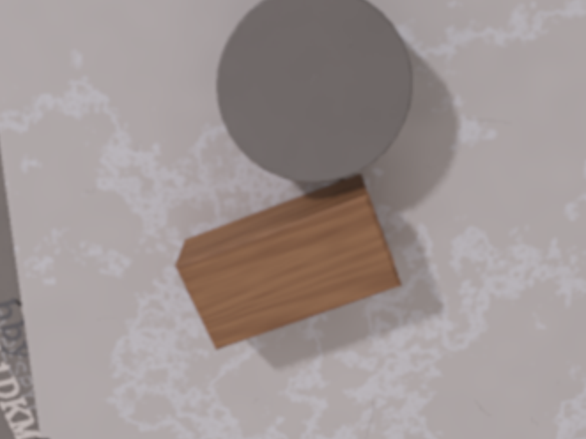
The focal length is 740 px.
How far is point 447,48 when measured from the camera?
22.3 centimetres

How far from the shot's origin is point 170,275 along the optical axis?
9.78 inches

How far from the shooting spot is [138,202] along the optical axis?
0.787ft

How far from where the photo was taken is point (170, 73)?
226 mm

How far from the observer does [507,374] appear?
0.261m

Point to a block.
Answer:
[287, 262]

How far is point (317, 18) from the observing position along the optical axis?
0.649ft

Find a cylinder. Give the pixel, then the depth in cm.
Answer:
(314, 84), 20.4 cm
